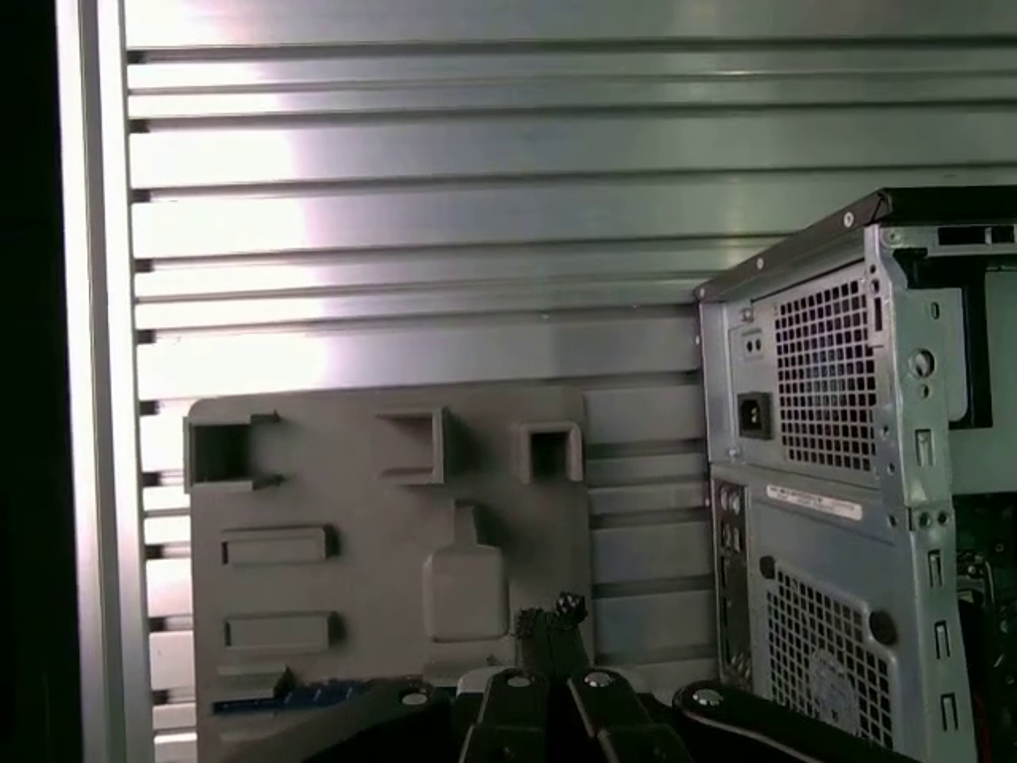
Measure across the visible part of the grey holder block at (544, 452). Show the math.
True span ≈ 3.3 cm
Edge pixels: (516, 453), (582, 451)
Span in pixels = sqrt((582 - 516)^2 + (453 - 451)^2) = 66 px
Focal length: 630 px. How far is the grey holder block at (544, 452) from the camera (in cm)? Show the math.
Distance = focal length * true span / span in pixels = 630 * 3.3 / 66 = 31.5 cm
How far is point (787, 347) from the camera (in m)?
0.30
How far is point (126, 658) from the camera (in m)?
0.34
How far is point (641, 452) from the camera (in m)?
0.37
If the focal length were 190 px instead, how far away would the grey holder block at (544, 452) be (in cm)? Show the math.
Distance = focal length * true span / span in pixels = 190 * 3.3 / 66 = 9.5 cm
